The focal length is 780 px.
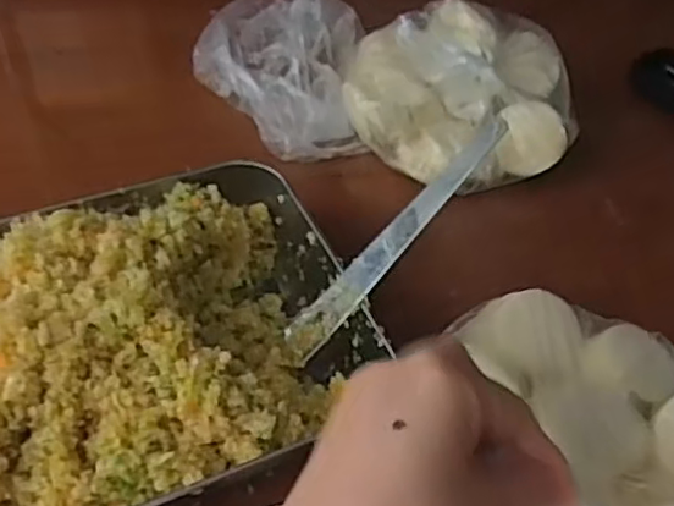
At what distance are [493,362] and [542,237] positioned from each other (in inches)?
6.70

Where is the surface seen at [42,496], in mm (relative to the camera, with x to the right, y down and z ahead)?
(-126, 105, 329)

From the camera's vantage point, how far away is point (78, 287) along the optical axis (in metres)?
0.370

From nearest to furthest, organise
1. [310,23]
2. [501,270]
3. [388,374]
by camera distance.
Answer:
[388,374] → [501,270] → [310,23]

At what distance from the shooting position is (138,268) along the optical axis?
0.376 meters

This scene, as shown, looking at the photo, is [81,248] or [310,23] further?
[310,23]

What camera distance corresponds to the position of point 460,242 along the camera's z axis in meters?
0.509

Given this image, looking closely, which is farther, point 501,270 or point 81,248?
point 501,270

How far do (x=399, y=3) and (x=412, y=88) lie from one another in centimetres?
30.0

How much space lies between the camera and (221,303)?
439 mm

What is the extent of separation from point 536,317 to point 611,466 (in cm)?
8.8

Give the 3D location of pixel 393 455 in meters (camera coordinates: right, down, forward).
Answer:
(0.018, 0.063, 0.236)

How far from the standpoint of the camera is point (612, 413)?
1.149ft

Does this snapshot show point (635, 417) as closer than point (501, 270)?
Yes

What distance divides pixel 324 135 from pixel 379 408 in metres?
0.342

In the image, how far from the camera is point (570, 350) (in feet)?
1.235

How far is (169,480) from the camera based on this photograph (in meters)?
0.336

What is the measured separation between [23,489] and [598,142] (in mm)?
450

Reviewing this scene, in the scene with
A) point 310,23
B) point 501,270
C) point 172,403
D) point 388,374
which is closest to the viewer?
point 388,374

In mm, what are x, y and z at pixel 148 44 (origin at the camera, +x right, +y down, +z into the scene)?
(-224, -245, 953)

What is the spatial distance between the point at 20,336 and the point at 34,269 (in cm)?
4.6

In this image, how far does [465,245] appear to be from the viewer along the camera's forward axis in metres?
0.510

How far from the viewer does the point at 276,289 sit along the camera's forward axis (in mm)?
469
